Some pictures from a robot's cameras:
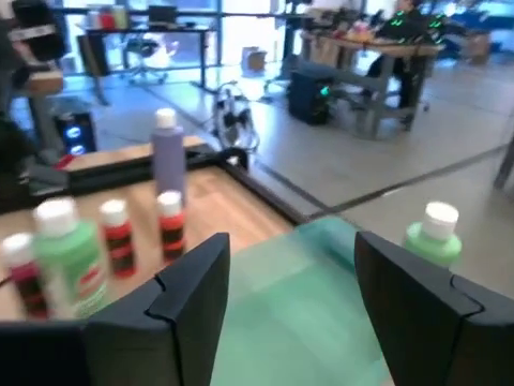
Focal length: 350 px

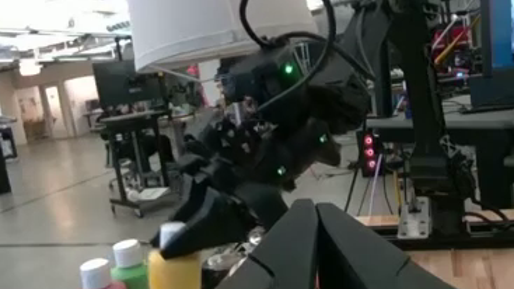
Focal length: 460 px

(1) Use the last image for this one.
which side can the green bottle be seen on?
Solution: Left
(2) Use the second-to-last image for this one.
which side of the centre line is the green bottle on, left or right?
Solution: Right
